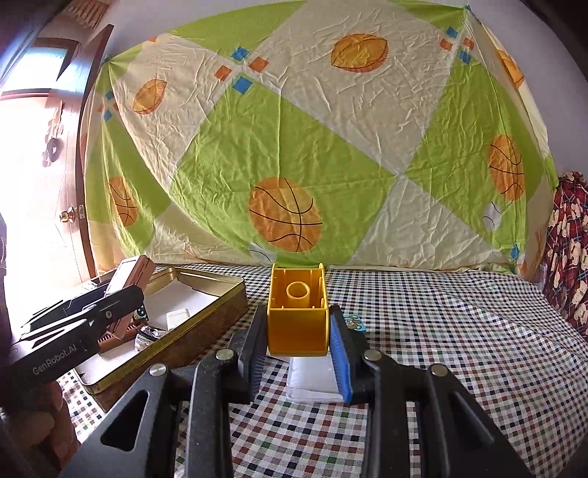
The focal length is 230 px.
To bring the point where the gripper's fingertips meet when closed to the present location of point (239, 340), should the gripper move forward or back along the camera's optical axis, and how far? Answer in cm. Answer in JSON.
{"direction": "back", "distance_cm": 4.3}

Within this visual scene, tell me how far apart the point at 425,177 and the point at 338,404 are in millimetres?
430

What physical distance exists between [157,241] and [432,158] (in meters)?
0.723

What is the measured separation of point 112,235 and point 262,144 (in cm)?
62.0

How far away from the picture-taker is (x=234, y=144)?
43.6 centimetres

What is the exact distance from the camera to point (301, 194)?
0.447 metres

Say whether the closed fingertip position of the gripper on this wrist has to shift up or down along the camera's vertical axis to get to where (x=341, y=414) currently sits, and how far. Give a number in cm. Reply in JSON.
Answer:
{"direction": "down", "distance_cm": 10.9}

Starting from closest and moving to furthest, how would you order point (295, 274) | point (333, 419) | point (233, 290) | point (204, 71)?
point (295, 274), point (333, 419), point (233, 290), point (204, 71)

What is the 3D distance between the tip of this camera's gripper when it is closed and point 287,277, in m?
0.023

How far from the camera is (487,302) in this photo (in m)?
0.295

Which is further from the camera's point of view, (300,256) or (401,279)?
(300,256)

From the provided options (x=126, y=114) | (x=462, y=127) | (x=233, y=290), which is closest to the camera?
(x=233, y=290)

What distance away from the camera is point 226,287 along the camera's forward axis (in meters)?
0.373

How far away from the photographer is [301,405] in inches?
6.96

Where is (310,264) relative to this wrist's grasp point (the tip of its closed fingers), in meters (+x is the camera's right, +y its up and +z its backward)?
(0.029, 0.011, -0.372)

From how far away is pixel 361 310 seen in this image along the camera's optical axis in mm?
340

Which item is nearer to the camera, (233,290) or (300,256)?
(233,290)

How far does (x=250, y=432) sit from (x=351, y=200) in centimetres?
41.4

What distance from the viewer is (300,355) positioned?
113 millimetres

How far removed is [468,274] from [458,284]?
0.192 feet

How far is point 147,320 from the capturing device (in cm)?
29.5

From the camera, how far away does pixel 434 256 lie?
0.428m

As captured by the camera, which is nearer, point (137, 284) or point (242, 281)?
point (137, 284)

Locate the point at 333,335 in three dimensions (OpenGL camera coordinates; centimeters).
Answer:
(1.7, -3.8, -9.8)

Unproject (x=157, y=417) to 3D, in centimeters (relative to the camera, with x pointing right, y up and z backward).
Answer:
(-4.0, -4.7, -4.3)

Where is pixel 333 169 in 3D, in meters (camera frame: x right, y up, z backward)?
(0.072, 0.165, -0.422)

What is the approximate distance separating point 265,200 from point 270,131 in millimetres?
150
